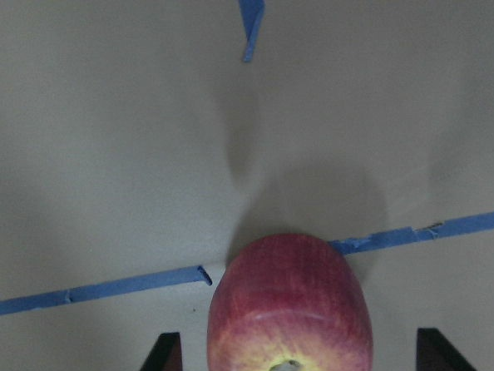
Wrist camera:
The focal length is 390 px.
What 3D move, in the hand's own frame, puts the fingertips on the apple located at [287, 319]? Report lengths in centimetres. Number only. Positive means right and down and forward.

[-0.4, -1.3, -1.2]

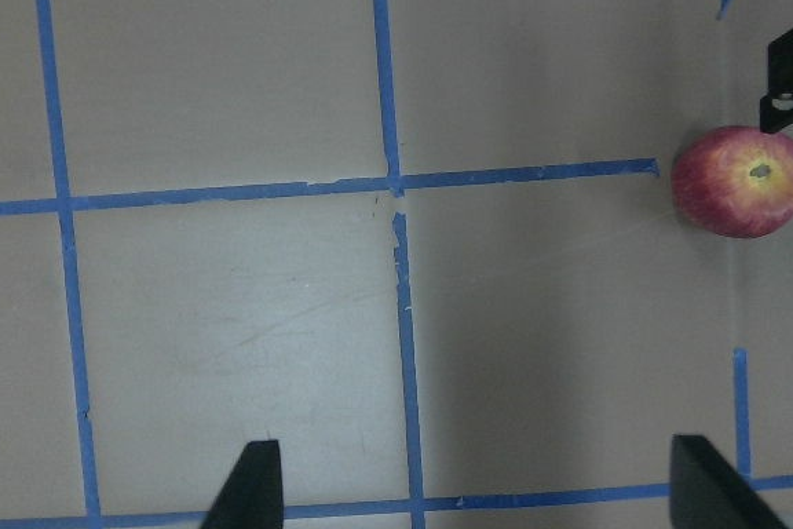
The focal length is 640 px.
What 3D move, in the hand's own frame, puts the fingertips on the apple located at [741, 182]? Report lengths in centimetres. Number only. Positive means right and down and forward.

[18.0, -5.6, 23.8]

